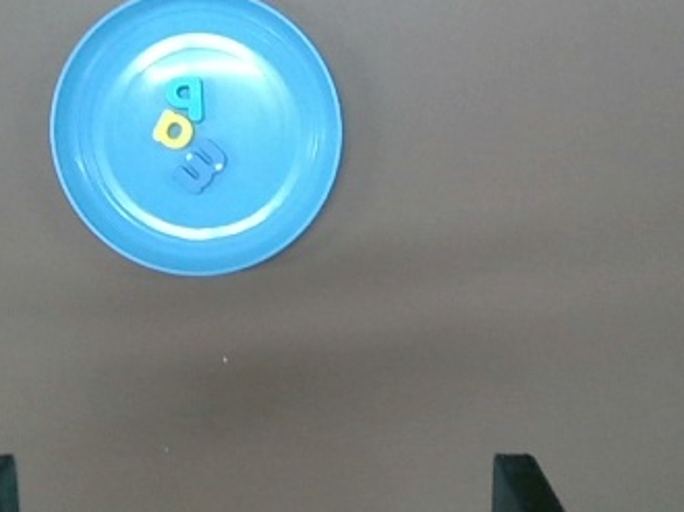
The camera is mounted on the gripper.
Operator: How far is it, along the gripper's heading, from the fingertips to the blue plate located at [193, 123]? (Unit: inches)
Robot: That'd be 16.0 inches.
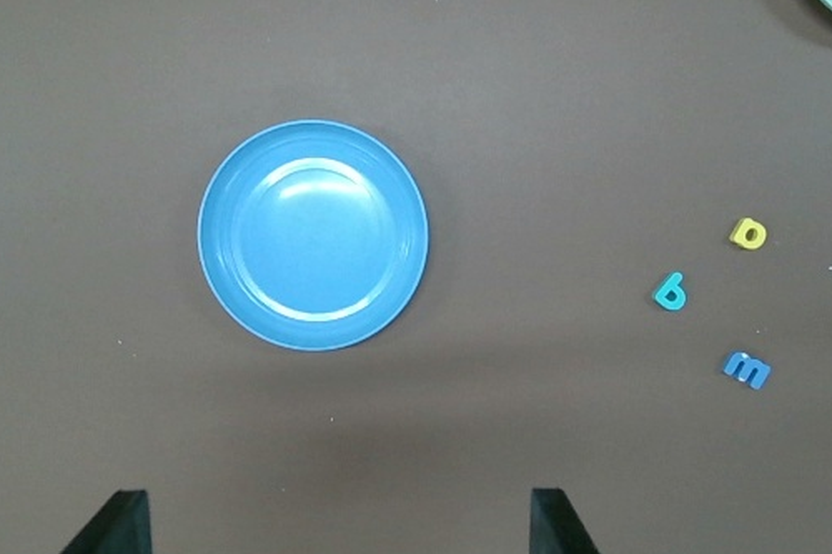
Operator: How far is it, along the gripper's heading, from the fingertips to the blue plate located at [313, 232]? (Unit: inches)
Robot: That'd be 16.1 inches.
